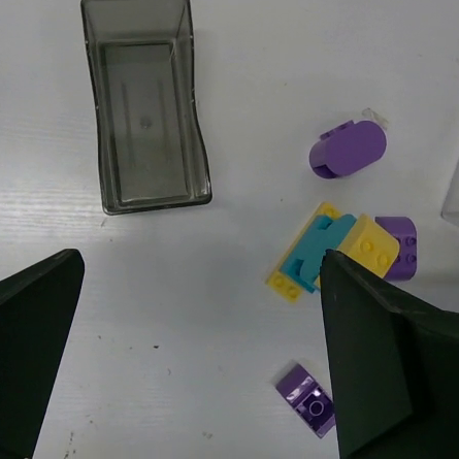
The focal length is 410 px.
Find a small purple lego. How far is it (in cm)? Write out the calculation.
Position in the image: (298, 387)
Endpoints: (297, 412), (322, 389)
Size in the image = √((322 - 297)² + (412 - 389)²) = 34 px
True size ≈ 3.0 cm
Depth = focal length × true size / size in the image = 410 × 3.0 / 34 = 36.2 cm
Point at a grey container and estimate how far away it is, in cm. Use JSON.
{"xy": [139, 35], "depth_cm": 35.0}
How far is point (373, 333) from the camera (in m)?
0.094
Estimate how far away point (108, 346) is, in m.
0.350
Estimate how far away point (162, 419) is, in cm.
35.6
